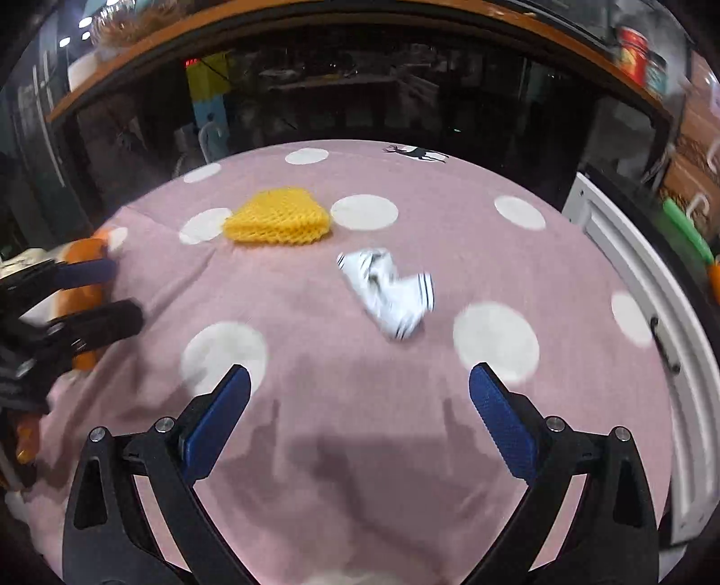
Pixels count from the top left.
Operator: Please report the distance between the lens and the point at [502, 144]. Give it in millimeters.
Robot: 1010 millimeters
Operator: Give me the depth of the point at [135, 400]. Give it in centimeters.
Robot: 14.2 centimeters
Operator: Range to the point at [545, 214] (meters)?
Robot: 0.294 meters
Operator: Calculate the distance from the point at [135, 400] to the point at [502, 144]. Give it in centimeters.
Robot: 140.0 centimeters
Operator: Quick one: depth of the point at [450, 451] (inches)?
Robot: 5.2 inches
